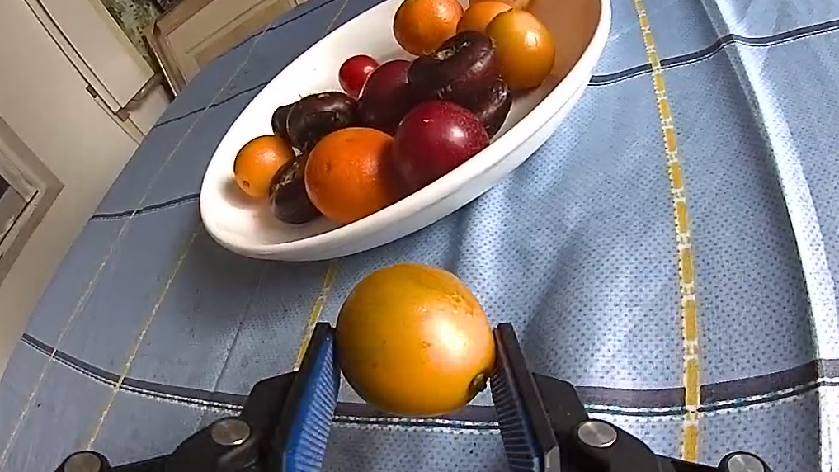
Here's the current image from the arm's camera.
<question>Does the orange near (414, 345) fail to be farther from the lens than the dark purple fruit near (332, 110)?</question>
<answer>yes</answer>
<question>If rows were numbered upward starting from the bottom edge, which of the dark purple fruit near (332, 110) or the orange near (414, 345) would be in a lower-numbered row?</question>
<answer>the orange</answer>
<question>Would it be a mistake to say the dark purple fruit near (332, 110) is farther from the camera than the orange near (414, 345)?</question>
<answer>no</answer>
